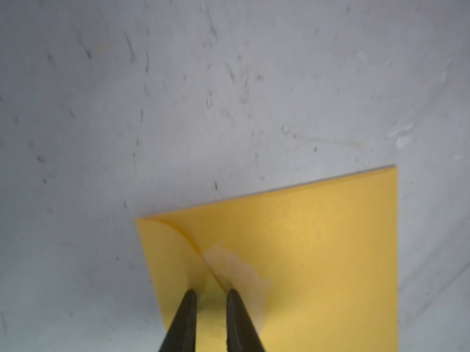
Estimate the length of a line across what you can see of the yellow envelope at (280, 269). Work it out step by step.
Real span ≈ 11.2 cm
Endpoints: (149, 271), (396, 269)
Span in pixels = sqrt((396 - 149)^2 + (271 - 269)^2) = 247 px
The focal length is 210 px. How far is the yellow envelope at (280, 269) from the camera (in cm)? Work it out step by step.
Distance = focal length * real span / span in pixels = 210 * 11.2 / 247 = 9.5 cm
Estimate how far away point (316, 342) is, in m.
0.102
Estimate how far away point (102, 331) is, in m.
0.101
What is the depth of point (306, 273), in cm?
9.4
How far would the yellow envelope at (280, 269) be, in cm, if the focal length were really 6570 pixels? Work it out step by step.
Distance = focal length * real span / span in pixels = 6570 * 11.2 / 247 = 297.9 cm
